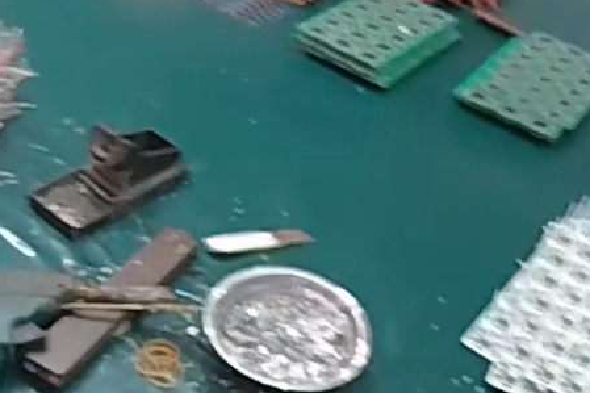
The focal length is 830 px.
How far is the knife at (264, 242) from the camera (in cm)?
78.9
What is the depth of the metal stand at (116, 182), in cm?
80.4
